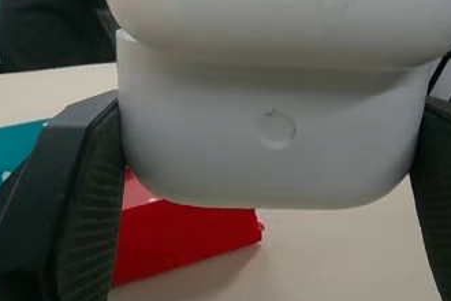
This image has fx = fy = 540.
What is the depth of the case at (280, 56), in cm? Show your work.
True size ≈ 4.9 cm
Edge pixels: (116, 49), (430, 64)
Size in the image = √((430 − 116)² + (64 − 49)²) = 314 px
Depth = focal length × true size ÷ size in the image = 540 × 4.9 ÷ 314 = 8.4 cm
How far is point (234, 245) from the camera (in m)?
0.30
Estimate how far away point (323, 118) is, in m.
0.08
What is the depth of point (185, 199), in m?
0.09
